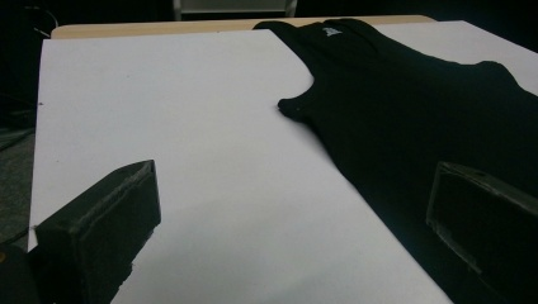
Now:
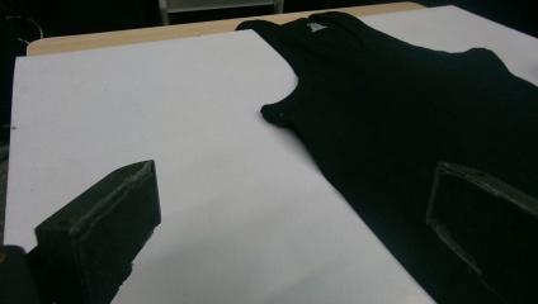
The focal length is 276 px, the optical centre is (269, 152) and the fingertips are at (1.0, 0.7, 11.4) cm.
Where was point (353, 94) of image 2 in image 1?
[366, 95]
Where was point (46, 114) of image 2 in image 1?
[71, 94]
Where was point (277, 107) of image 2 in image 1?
[294, 102]
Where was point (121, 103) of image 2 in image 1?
[143, 88]
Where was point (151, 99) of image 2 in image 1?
[172, 87]
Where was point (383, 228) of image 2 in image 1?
[394, 221]
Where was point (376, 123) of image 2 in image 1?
[388, 123]
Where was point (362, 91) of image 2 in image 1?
[375, 93]
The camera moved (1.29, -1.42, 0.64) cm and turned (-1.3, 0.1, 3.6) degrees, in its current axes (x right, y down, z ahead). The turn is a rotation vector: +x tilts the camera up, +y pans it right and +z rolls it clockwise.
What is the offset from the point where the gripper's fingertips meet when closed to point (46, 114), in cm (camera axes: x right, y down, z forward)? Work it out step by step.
In image 1: (71, 94)
Lens distortion: small
With the camera's turn undone = (71, 94) rotated by (1.3, -0.1, -3.6) degrees = (66, 100)
Disparity in x = 66 − 46 = 20 px
Pixels from centre = 66 − 269 = -203 px
Depth = (focal length × move right − pixels from centre × move ahead) / disparity = (276 × 1.29 − (-203) × 0.64) / 20 = (356.04 − (-129.92)) / 20 = 485.96 / 20 = 24.3 cm
Right of the camera ≈ -19.8 cm
Down from the camera ≈ -3.4 cm
Offset = (right, down, depth) − fingertips = (-19.8, -3.4, 24.3) − (1.0, 0.7, 11.4) = (-20.8, -4.1, 12.9) cm
Between the fingers? no
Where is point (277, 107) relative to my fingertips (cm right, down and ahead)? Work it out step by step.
In image 1: (294, 102)
Lens distortion: small
With the camera's turn undone = (294, 102) rotated by (1.3, -0.1, -3.6) degrees = (290, 94)
Disparity in x = 290 − 277 = 13 px
Pixels from centre = 290 − 269 = 21 px
Depth = (focal length × move right − pixels from centre × move ahead) / disparity = (276 × 1.29 − 21 × 0.64) / 13 = (356.04 − 13.44) / 13 = 342.6 / 13 = 26.4 cm
Right of the camera = (x − centre x) × depth / focal length = (277 − 269) × 26.4 / 276 = 0.8 cm
Down from the camera = (y − centre y) × depth / focal length = (107 − 152) × 26.4 / 276 = -4.3 cm
Offset = (right, down, depth) − fingertips = (0.8, -4.3, 26.4) − (1.0, 0.7, 11.4) = (-0.2, -5.0, 15.0) cm
Between the fingers? no
